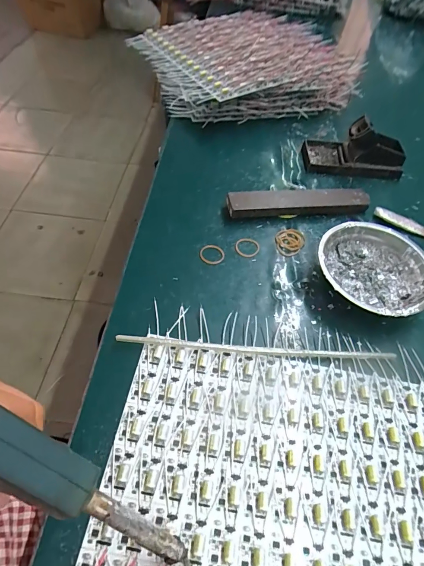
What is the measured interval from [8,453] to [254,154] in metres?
0.510

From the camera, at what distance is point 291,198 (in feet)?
1.509

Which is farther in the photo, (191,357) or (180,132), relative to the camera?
(180,132)

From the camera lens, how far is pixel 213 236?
43.2 cm

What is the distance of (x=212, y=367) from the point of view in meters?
0.327

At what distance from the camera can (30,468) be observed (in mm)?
169

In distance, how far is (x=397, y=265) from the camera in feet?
1.331

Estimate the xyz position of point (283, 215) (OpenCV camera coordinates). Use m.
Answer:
(0.097, -0.092, 0.456)

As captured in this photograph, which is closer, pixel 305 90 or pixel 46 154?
pixel 305 90

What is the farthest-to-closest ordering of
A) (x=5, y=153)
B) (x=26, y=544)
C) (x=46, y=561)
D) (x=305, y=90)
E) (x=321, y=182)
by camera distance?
1. (x=5, y=153)
2. (x=305, y=90)
3. (x=321, y=182)
4. (x=26, y=544)
5. (x=46, y=561)

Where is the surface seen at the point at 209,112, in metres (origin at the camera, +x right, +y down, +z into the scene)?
(-0.005, -0.289, 0.568)

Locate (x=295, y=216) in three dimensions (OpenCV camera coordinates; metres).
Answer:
(0.114, -0.091, 0.458)

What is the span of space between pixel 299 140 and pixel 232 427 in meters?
0.491

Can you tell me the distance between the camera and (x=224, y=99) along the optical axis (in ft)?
1.745

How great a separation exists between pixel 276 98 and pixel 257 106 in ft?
0.109

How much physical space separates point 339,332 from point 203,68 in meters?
0.488

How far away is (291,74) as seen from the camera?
562 mm

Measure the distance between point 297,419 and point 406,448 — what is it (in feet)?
0.325

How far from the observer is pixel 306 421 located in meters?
0.303

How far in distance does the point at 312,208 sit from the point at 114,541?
41.9cm

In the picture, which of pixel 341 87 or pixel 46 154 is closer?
pixel 341 87

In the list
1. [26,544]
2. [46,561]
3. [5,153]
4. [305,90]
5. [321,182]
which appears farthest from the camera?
[5,153]

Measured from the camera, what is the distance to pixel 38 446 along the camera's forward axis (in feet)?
0.569
